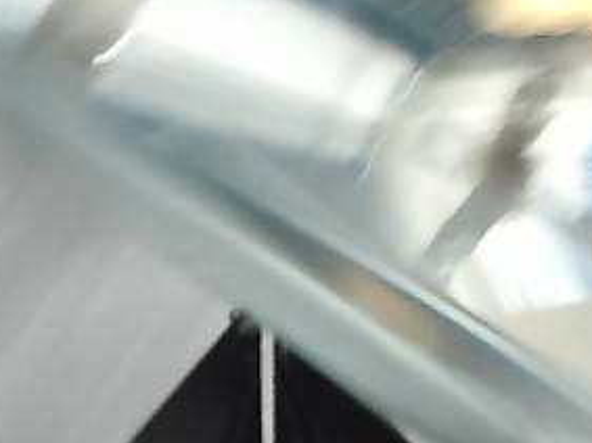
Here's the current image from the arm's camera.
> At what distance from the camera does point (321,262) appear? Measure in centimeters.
10.8 cm.
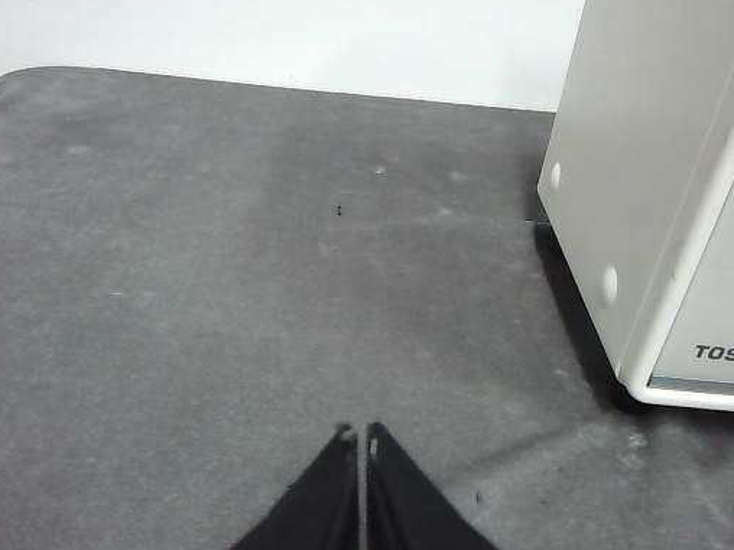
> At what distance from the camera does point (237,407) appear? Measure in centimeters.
28.8 cm.
